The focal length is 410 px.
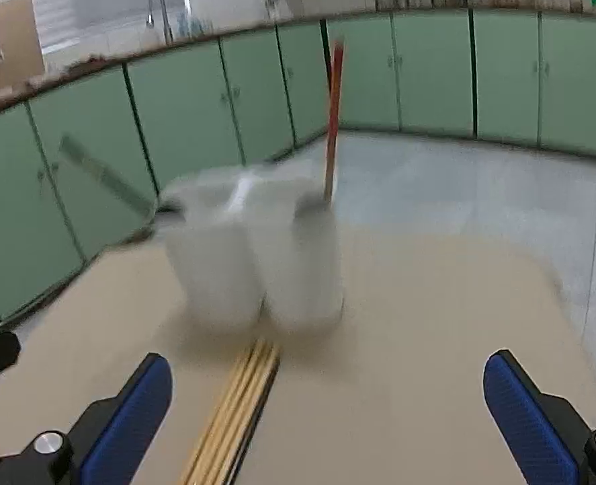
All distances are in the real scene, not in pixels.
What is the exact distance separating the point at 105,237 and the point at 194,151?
1.815ft

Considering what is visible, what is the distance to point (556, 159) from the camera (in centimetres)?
178.4

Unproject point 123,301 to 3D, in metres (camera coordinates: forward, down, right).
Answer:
(0.437, 0.067, -0.198)

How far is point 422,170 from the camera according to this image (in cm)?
188.0

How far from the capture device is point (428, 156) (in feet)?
6.68

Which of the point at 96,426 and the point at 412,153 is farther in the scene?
the point at 412,153

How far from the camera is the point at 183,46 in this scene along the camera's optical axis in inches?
63.09

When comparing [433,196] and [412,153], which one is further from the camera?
[412,153]

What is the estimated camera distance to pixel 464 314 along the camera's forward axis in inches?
13.07

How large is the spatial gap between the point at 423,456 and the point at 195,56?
70.80 inches

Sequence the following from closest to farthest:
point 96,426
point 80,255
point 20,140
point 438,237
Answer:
point 96,426 < point 438,237 < point 20,140 < point 80,255

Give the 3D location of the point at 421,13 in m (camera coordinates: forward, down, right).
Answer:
(1.888, -1.228, 0.641)

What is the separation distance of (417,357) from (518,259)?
17.0 cm

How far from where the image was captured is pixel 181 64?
1617mm

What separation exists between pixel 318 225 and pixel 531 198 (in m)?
1.52

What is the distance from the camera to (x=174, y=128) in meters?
1.68

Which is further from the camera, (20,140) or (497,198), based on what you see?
(497,198)

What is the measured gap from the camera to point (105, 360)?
1.166 ft

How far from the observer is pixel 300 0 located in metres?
2.81

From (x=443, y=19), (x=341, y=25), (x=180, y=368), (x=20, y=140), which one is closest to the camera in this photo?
(x=180, y=368)

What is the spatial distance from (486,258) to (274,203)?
221 millimetres

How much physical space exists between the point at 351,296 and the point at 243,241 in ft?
0.41

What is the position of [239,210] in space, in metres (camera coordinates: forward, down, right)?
(0.304, -0.024, -0.043)
